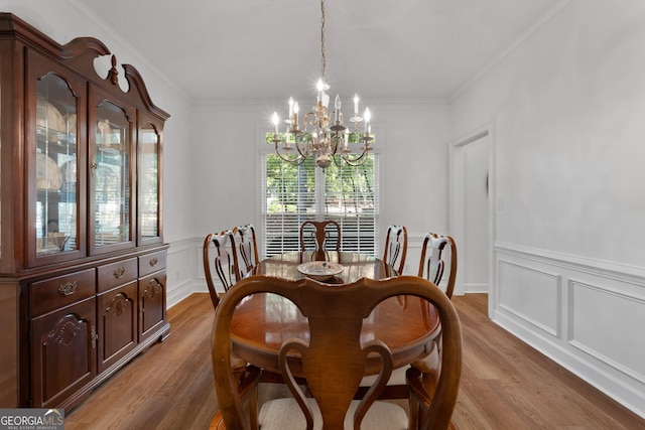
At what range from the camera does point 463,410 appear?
1782 mm

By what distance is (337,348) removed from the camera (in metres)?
0.65

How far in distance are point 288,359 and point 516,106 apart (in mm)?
3094

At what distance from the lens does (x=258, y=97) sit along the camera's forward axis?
4070mm

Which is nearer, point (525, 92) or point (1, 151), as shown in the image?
point (1, 151)

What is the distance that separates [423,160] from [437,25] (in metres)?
1.89

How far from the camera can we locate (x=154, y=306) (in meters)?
2.58

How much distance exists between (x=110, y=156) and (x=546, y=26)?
137 inches

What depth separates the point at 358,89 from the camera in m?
3.79

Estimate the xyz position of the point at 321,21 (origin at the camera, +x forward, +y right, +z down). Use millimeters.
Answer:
(2453, -4, -1557)

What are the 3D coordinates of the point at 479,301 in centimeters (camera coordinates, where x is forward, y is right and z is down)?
(385, 198, 109)

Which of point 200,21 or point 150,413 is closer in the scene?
point 150,413

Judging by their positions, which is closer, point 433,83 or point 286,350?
point 286,350

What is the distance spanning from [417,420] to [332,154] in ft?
5.49

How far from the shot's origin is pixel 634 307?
5.95 feet

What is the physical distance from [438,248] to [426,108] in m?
3.13

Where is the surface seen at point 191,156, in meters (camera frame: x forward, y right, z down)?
(4.16, -1.78, -0.80)

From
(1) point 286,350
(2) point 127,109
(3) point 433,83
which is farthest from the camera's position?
(3) point 433,83

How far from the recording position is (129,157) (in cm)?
236

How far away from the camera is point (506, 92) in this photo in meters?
3.00

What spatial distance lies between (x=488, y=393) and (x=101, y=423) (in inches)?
89.8

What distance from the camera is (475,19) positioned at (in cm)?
247

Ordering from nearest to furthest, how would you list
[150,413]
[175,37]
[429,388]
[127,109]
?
[429,388], [150,413], [127,109], [175,37]
